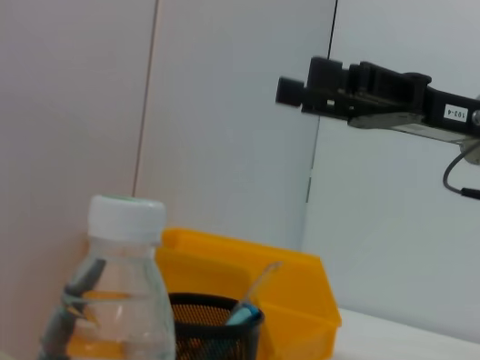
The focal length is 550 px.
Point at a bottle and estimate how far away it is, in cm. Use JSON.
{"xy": [105, 359], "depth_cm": 22.9}
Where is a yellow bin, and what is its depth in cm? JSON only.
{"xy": [198, 262], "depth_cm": 46.6}
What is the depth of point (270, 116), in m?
0.783
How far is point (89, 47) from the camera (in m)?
0.496
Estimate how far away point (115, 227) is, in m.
0.231
